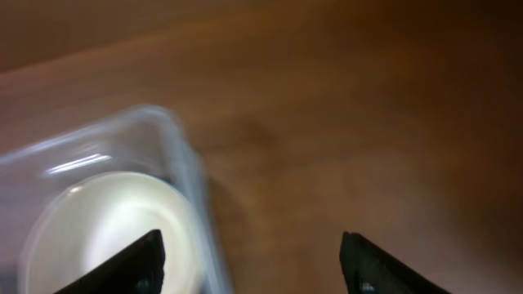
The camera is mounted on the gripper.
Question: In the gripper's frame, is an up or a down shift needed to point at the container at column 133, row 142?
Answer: Down

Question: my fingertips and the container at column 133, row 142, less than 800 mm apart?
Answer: Yes

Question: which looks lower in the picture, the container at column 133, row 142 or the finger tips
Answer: The finger tips

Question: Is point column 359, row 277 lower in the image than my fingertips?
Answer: Yes

